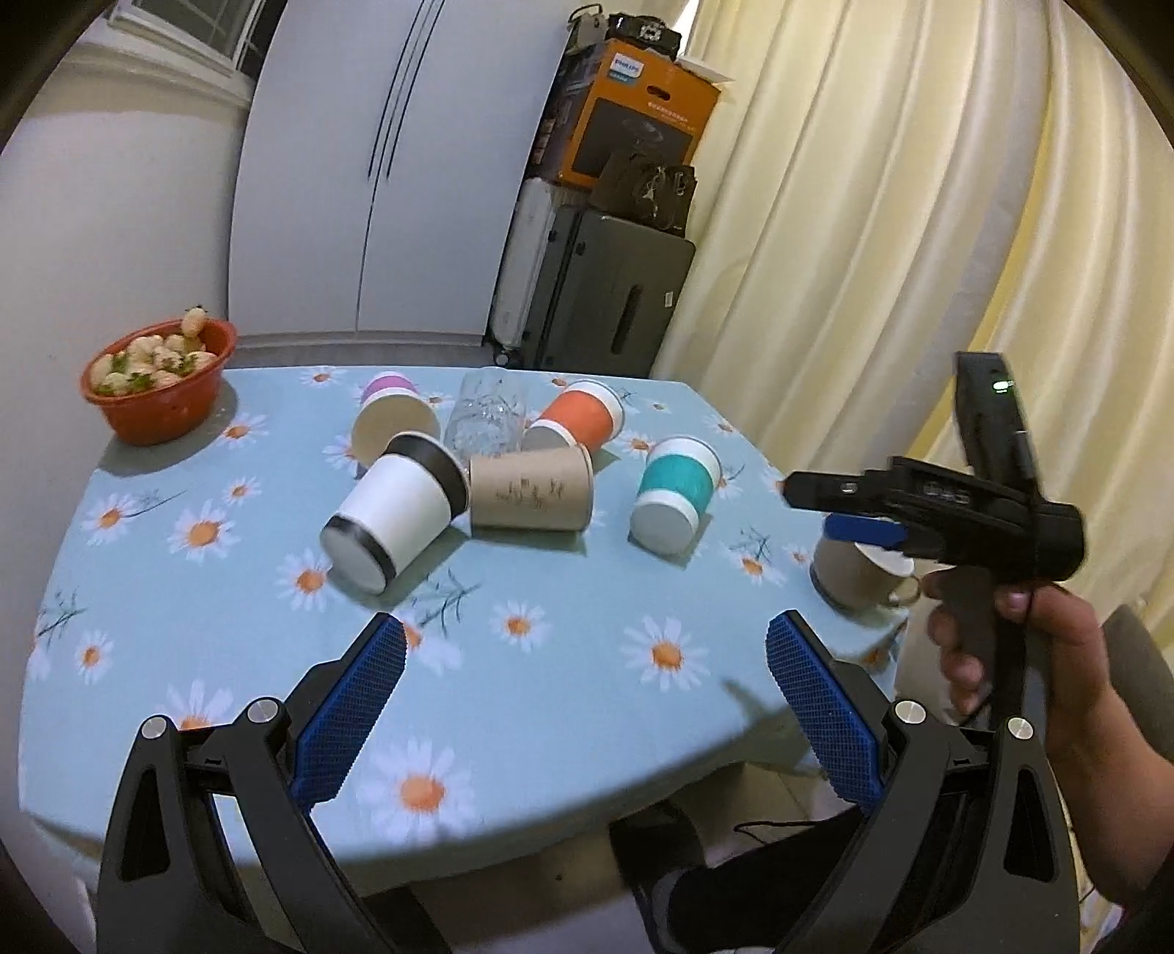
[request] If this camera image were flipped horizontally twice, which side of the grey mug would the teal-banded cup at (674, 494) be on: right or left? Answer in JSON.
[reply] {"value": "left"}
[request] Would a gripper moving from the grey mug to the brown cup at (529, 489) need to go leftward in the frame? Answer in JSON.
[reply] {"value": "yes"}
[request] To put the pink-banded cup at (389, 418) at the image centre by turning the camera, should the camera turn right or left? Answer in JSON.
[reply] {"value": "left"}
[request] Which direction of camera yaw, right or left, would take the white cabinet at (388, 161) farther from the middle of the image? Answer in JSON.
[reply] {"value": "right"}
